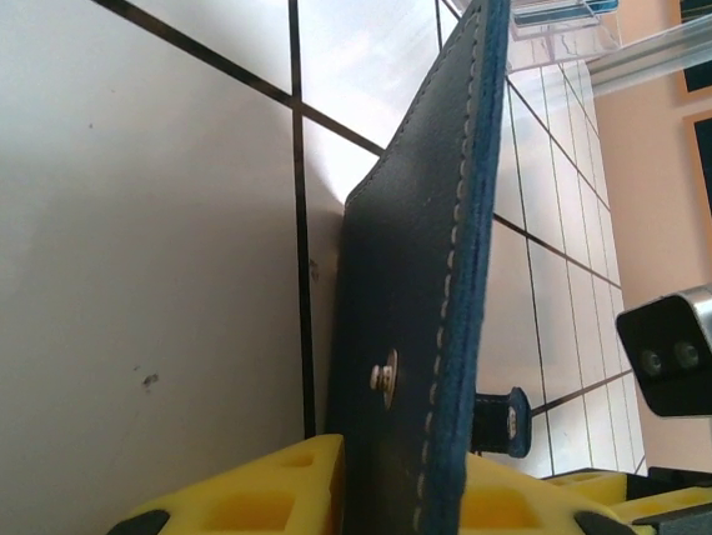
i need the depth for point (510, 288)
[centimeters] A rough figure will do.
25

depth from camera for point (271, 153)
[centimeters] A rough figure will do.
12

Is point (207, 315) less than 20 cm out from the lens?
yes

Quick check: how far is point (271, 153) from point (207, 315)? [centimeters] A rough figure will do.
4

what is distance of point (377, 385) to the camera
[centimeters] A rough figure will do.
8

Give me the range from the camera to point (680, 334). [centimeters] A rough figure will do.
17

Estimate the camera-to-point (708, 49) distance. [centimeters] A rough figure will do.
63

